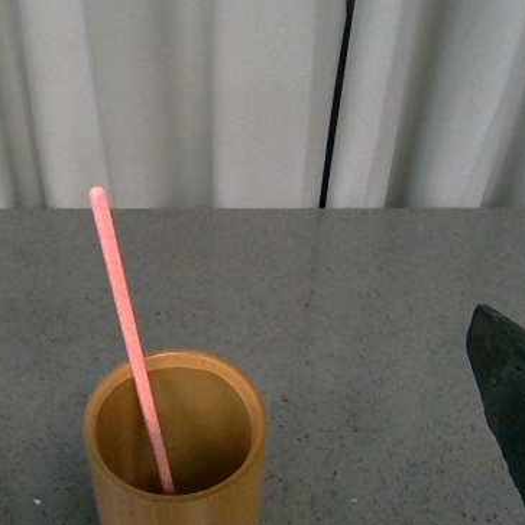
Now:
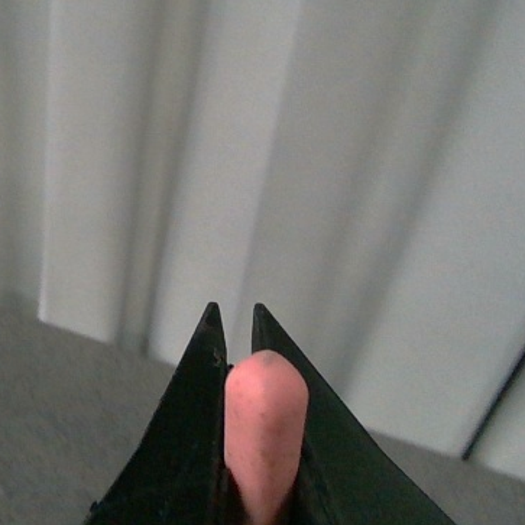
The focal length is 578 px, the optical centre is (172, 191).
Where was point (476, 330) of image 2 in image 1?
[285, 85]
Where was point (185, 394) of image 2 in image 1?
on the gripper
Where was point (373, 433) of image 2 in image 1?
[244, 209]
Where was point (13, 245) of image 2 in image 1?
out of view
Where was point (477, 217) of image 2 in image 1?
out of view
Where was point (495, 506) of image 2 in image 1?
[341, 225]
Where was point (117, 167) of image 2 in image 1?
out of view
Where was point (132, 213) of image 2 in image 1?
out of view
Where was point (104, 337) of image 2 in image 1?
[5, 205]
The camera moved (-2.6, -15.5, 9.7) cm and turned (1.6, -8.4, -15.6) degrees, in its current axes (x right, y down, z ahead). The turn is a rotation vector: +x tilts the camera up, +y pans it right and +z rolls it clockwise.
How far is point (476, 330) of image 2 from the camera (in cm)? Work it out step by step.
Same point in image 1: (285, 85)
Lens distortion: small
With the camera's turn undone = (285, 85) rotated by (-1.6, 8.4, 15.6) degrees = (398, 145)
Disparity in y = 145 - 330 = -185 px
Pixels from centre = 145 - 191 = -46 px
Depth = (focal length × move down - pixels from centre × move ahead) / disparity = (578 × (-15.5) - (-46) × 9.7) / (-185) = (-8959 - (-446.2)) / (-185) = -8512.8 / (-185) = 46.0 cm
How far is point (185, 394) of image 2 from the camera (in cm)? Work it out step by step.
Same point in image 1: it moves with the camera, so can't triangulate
Depth ≈ 7.4 cm
